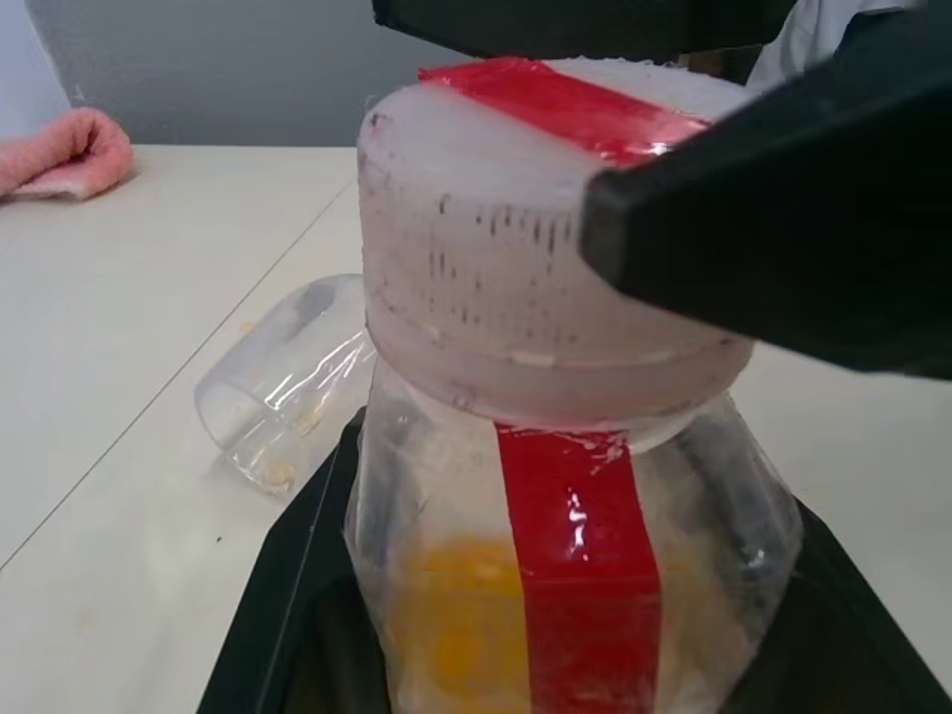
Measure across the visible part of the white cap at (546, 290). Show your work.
Real span ≈ 4.2 cm
Edges: (361, 206), (735, 377)
Span in the image = sqrt((735 - 361)^2 + (377 - 206)^2) = 411 px
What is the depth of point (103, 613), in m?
0.198
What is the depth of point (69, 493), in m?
0.242
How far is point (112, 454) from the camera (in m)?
0.258
